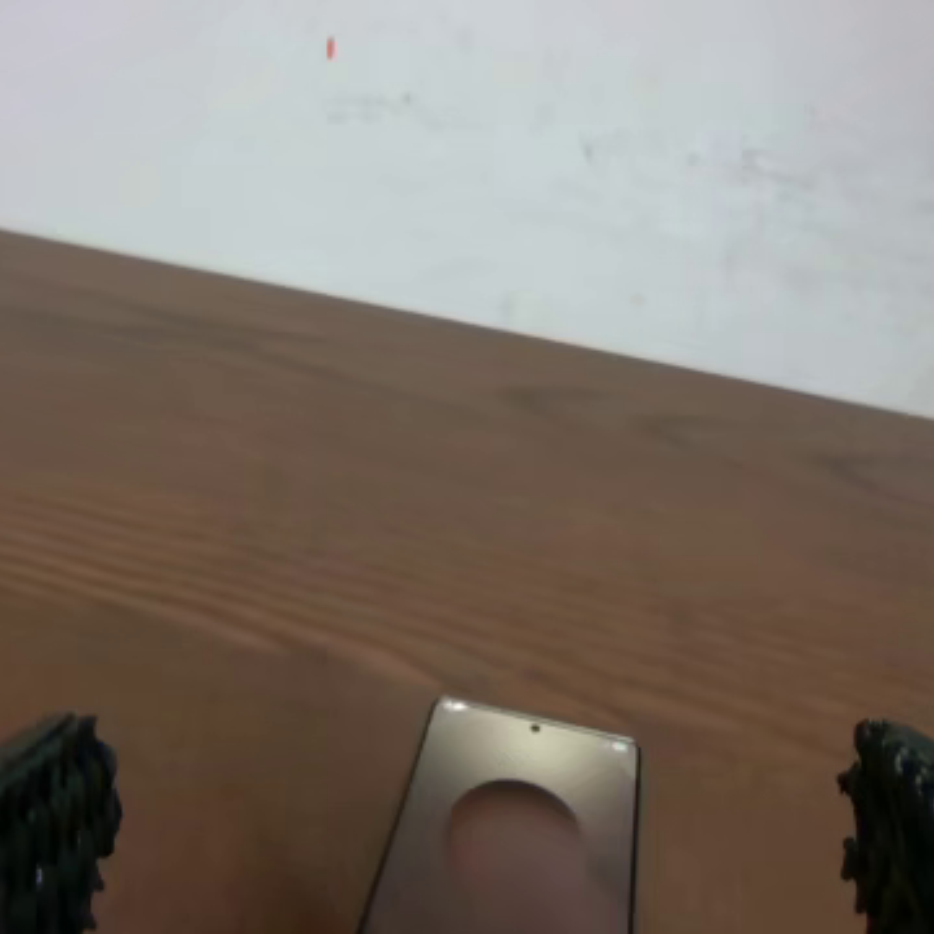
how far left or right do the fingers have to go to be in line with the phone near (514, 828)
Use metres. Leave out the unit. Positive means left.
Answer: -0.006
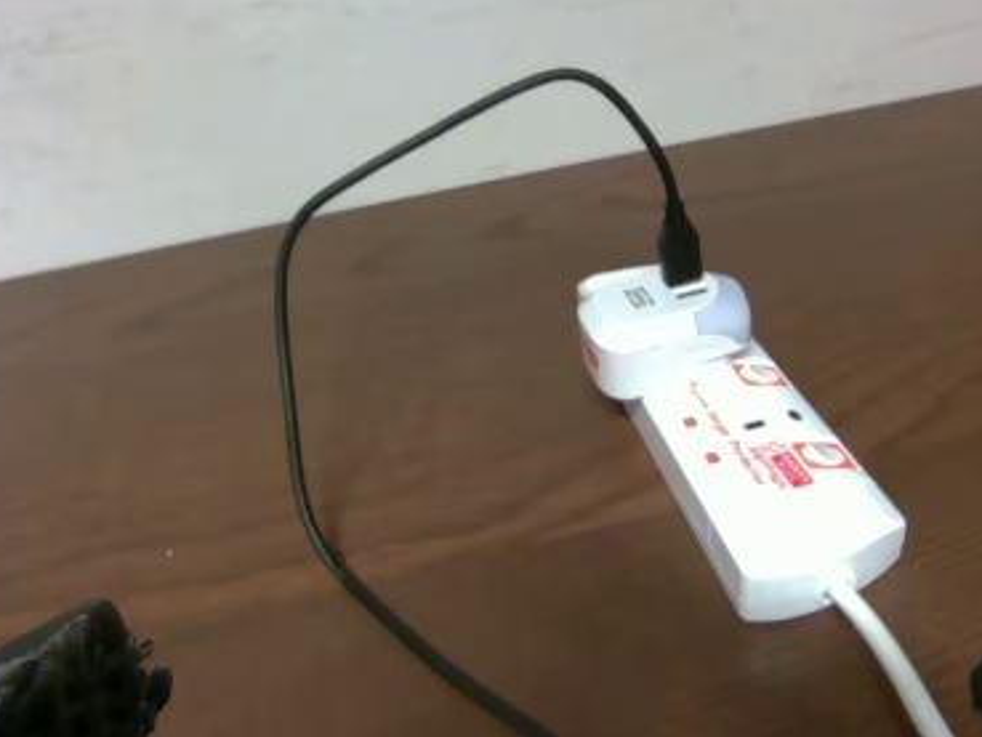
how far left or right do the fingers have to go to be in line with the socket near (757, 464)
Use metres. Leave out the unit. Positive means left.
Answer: -0.072
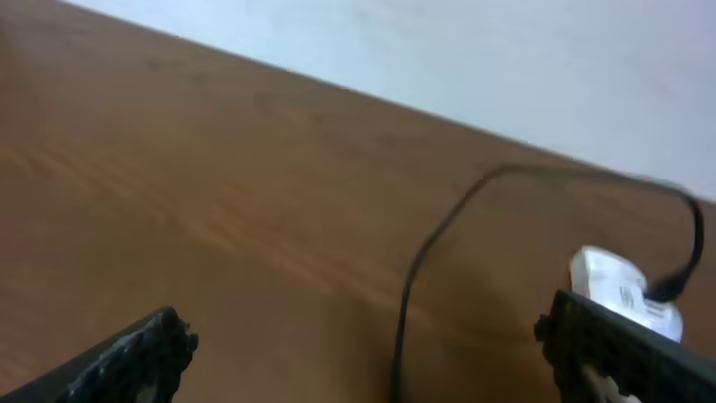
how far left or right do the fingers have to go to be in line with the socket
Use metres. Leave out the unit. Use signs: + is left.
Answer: -0.217
